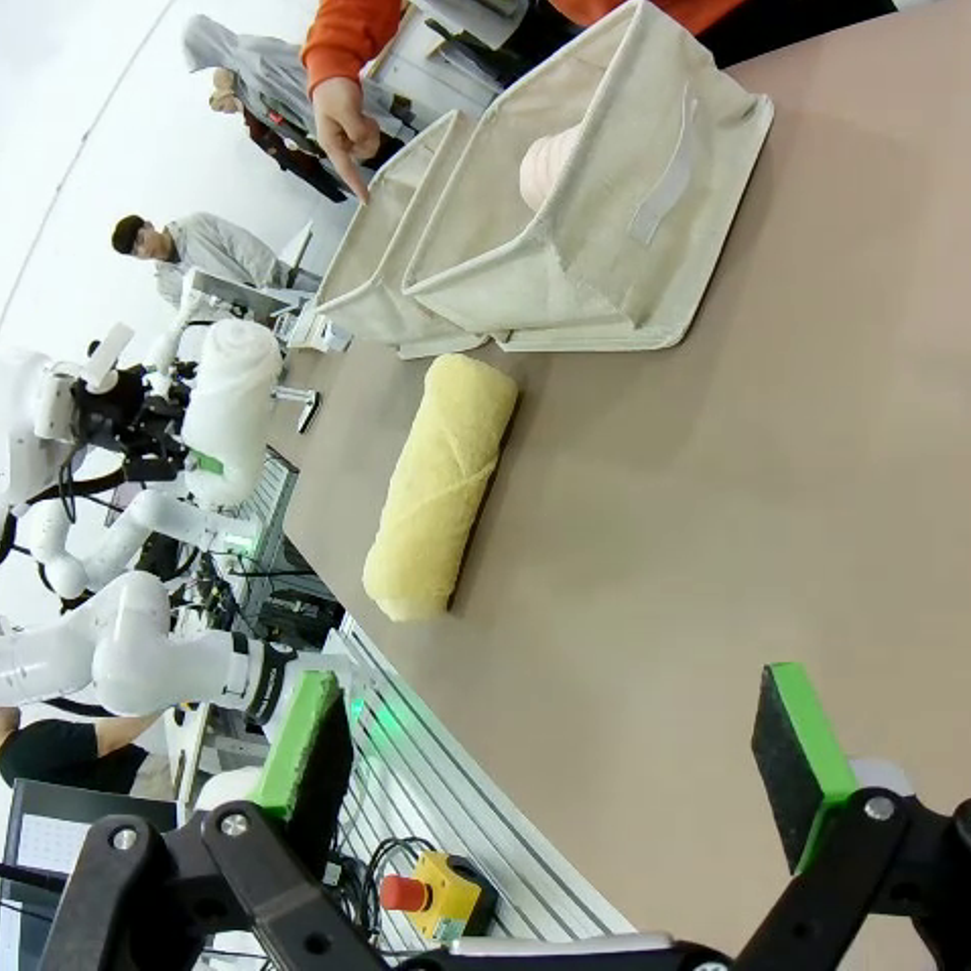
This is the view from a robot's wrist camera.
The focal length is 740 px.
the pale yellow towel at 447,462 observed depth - 59.1 centimeters
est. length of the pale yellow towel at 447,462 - 22.1 centimeters
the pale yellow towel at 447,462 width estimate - 7.8 centimeters
